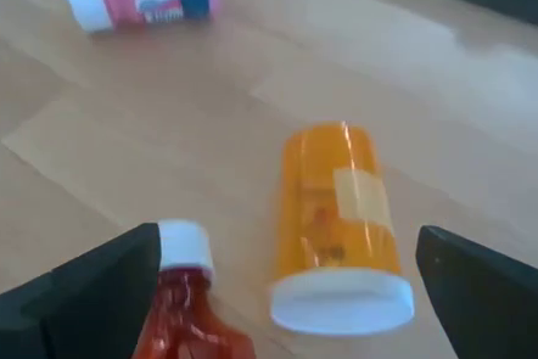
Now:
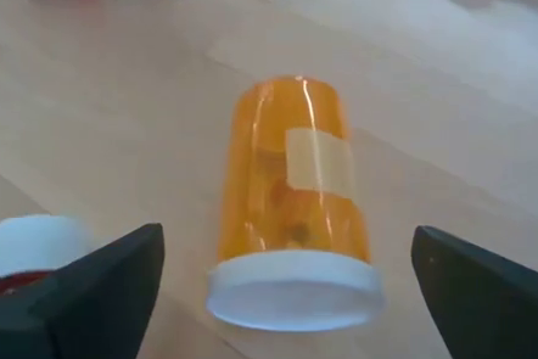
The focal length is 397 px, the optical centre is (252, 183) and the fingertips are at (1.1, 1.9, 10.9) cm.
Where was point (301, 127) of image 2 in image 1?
[344, 167]
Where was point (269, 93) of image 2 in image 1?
[316, 137]
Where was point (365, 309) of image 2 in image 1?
[399, 315]
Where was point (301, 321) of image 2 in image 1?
[348, 326]
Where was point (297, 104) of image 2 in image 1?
[341, 147]
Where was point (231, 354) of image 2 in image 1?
[288, 356]
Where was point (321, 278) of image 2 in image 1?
[366, 289]
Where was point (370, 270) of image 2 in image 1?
[402, 282]
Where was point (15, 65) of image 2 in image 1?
[81, 100]
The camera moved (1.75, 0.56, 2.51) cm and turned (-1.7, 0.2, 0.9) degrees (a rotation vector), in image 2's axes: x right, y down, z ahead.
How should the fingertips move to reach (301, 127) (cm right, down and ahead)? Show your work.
Match in image 1: (344, 167)
Lens distortion: small
With the camera's turn undone = (344, 167) rotated by (1.7, -0.2, -0.9) degrees = (342, 154)
Parallax in x = 342 - 301 = 41 px
Pixels from centre = 342 - 252 = 90 px
Depth = (focal length × move right - pixels from centre × move ahead) / parallax = (397 × 1.75 - 90 × 2.51) / 41 = (694.75 - 225.9) / 41 = 468.85 / 41 = 11.4 cm
Right of the camera = (x - centre x) × depth / focal length = (301 - 252) × 11.4 / 397 = 1.4 cm
Down from the camera = (y - centre y) × depth / focal length = (127 - 183) × 11.4 / 397 = -1.6 cm
Offset = (right, down, depth) - fingertips = (1.4, -1.6, 11.4) - (1.1, 1.9, 10.9) = (0.3, -3.5, 0.5) cm
Would the fingertips close on that exact spot? no
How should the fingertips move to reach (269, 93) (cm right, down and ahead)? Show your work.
Match in image 1: (316, 137)
Lens distortion: small
With the camera's turn undone = (316, 137) rotated by (1.7, -0.2, -0.9) degrees = (314, 124)
Parallax in x = 314 - 269 = 45 px
Pixels from centre = 314 - 252 = 62 px
Depth = (focal length × move right - pixels from centre × move ahead) / parallax = (397 × 1.75 - 62 × 2.51) / 45 = (694.75 - 155.62) / 45 = 539.13 / 45 = 12.0 cm
Right of the camera = (x - centre x) × depth / focal length = (269 - 252) × 12.0 / 397 = 0.5 cm
Down from the camera = (y - centre y) × depth / focal length = (93 - 183) × 12.0 / 397 = -2.7 cm
Offset = (right, down, depth) - fingertips = (0.5, -2.7, 12.0) - (1.1, 1.9, 10.9) = (-0.6, -4.6, 1.1) cm
Would the fingertips close on that exact spot? no
